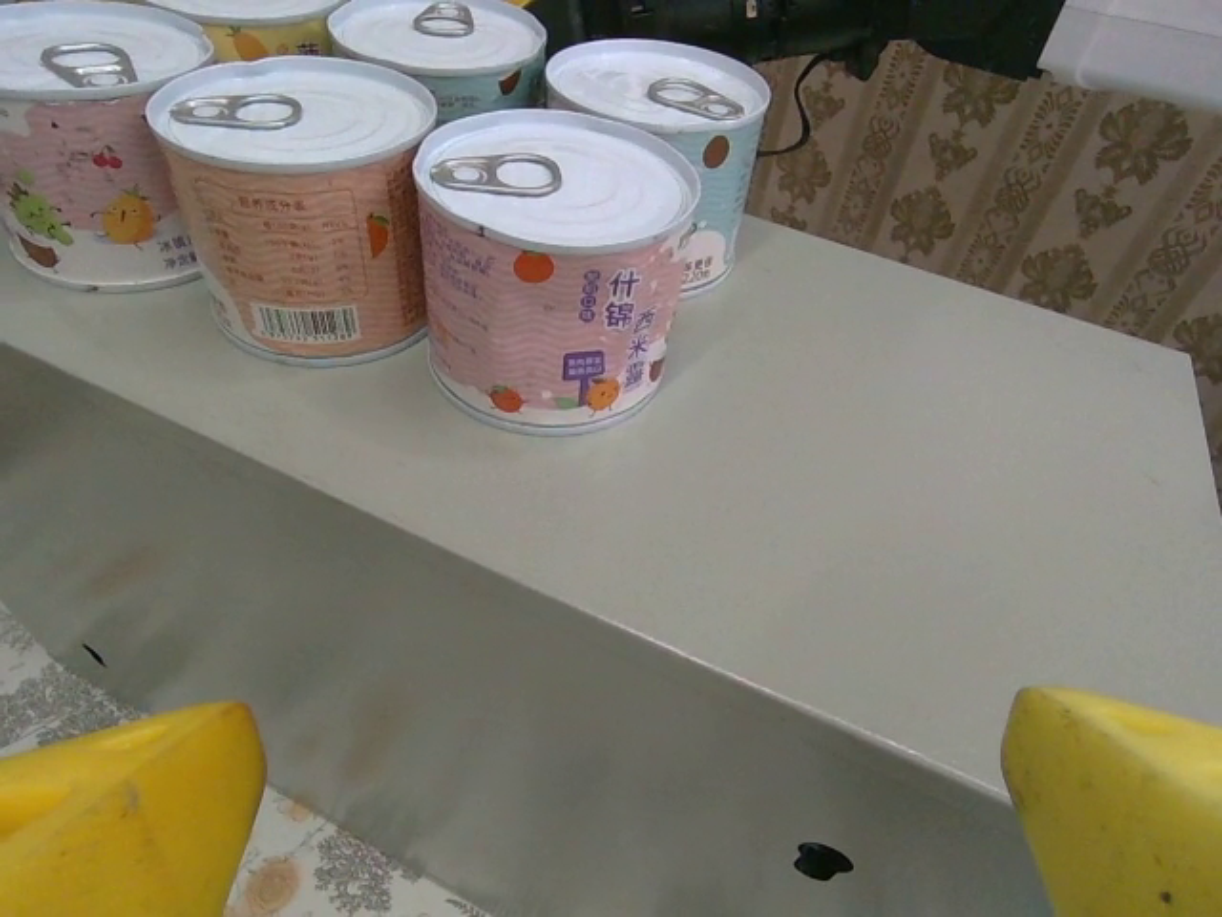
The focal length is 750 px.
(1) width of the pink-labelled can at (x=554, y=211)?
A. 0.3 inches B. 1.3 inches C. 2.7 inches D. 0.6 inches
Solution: C.
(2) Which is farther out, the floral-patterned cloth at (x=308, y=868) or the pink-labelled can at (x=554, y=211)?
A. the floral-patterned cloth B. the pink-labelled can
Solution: A.
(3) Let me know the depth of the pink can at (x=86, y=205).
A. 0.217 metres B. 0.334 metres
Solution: A.
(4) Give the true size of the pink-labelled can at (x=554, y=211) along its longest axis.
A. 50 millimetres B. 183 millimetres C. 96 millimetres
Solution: C.
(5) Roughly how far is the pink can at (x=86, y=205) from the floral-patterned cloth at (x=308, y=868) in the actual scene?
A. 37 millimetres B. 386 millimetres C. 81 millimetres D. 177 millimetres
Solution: B.
